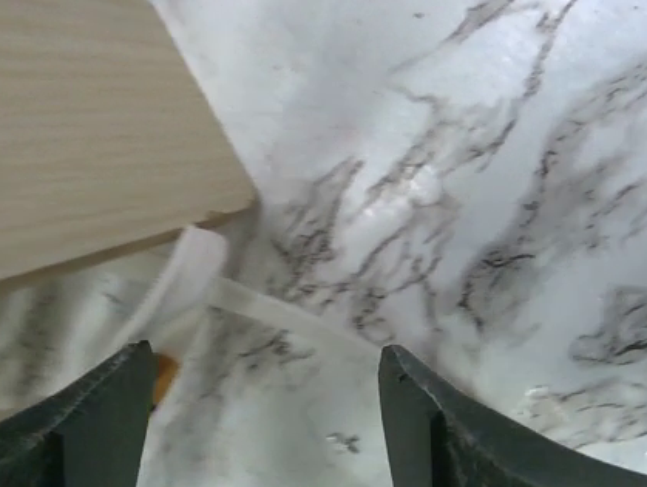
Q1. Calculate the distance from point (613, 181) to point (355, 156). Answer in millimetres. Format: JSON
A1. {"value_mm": 67}

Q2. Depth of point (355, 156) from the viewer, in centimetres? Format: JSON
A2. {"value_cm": 18}

